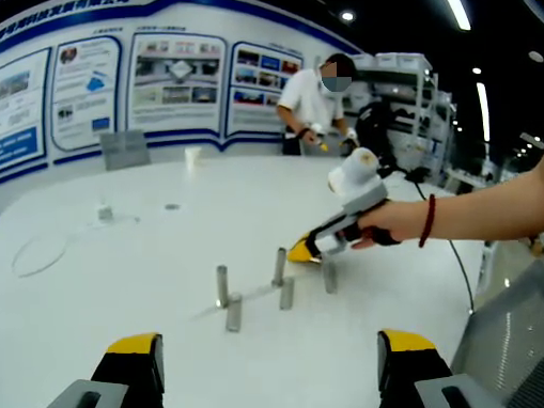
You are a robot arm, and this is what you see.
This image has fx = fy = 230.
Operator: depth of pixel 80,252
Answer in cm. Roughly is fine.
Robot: 30 cm.
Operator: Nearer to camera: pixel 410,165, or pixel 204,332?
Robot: Pixel 204,332.
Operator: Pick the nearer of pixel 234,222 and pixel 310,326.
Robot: Pixel 310,326.
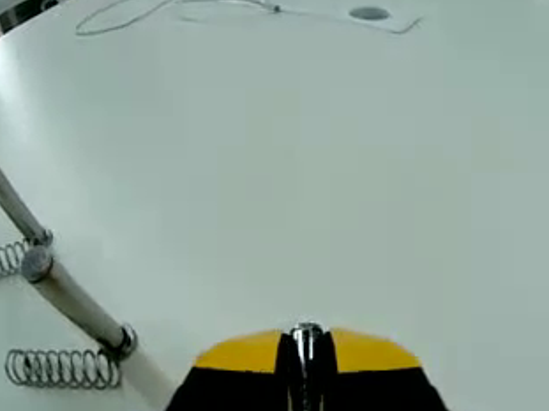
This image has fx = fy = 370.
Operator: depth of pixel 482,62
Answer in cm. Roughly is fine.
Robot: 25 cm.
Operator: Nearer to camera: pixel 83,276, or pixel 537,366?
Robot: Pixel 537,366.
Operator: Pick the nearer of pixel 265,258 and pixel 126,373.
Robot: Pixel 126,373.
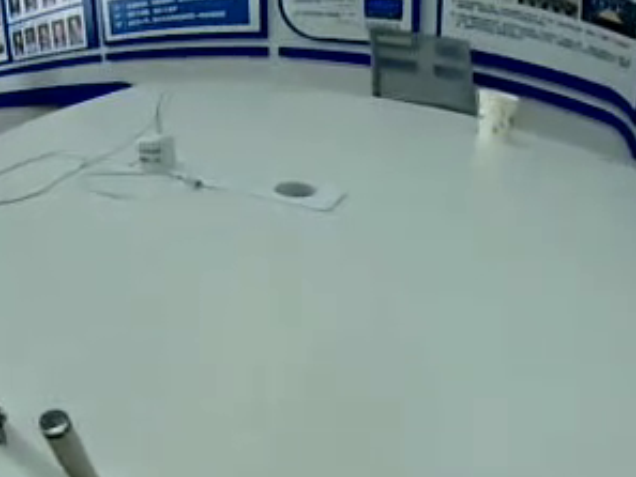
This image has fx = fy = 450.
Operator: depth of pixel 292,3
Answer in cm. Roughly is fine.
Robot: 204 cm.
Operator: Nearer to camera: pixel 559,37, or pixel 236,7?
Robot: Pixel 559,37.
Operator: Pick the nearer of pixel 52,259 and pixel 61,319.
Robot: Pixel 61,319.
